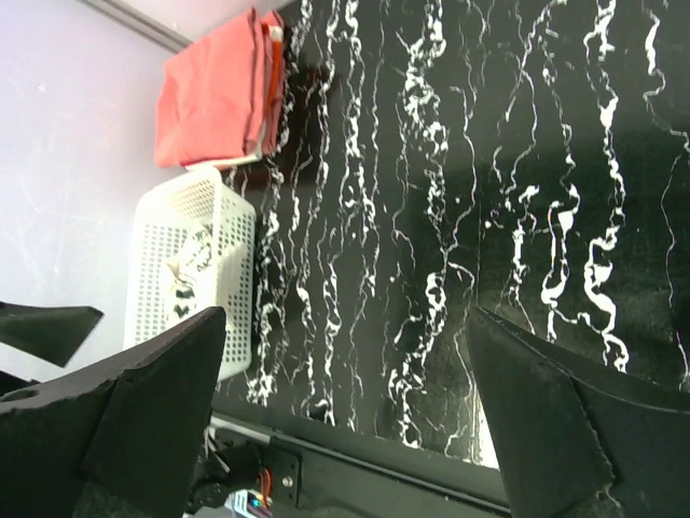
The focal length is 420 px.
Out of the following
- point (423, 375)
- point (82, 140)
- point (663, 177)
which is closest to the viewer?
point (663, 177)

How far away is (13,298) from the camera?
66.2cm

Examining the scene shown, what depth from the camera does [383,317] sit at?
1.767ft

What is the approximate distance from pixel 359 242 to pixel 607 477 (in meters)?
0.513

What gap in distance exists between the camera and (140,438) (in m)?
0.089

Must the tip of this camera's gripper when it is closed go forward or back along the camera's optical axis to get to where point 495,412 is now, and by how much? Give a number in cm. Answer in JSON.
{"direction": "back", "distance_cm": 2.7}

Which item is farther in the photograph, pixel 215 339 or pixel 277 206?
pixel 277 206

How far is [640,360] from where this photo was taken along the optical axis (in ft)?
1.197

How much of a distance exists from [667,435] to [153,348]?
0.341 ft

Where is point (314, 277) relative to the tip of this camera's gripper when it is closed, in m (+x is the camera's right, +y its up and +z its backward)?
(-0.050, -0.001, -0.473)

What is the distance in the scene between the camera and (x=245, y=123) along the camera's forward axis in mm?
641

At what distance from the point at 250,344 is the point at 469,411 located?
373mm

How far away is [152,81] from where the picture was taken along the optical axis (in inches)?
33.16

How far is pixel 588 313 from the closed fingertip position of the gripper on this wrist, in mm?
336

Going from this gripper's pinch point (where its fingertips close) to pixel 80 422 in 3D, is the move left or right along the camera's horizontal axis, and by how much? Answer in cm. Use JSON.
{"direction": "left", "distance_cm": 4.3}

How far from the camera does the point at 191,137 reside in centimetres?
69.1

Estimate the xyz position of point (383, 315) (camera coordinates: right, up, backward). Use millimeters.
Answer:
(43, -66, -539)

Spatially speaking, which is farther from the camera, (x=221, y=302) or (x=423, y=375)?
(x=221, y=302)

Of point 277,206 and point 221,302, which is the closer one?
point 221,302

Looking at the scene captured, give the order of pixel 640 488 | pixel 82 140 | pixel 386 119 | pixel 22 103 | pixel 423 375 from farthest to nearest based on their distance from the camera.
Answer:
pixel 82 140 → pixel 22 103 → pixel 386 119 → pixel 423 375 → pixel 640 488

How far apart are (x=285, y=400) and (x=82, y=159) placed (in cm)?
55.6

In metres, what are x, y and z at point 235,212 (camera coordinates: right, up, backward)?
(-0.178, 0.081, -0.661)

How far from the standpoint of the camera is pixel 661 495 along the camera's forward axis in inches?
2.41

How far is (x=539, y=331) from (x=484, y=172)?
0.186m

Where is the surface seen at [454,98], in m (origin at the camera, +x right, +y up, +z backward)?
(0.129, 0.203, -0.517)

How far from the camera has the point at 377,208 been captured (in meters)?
0.567

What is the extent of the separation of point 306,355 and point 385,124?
0.343m
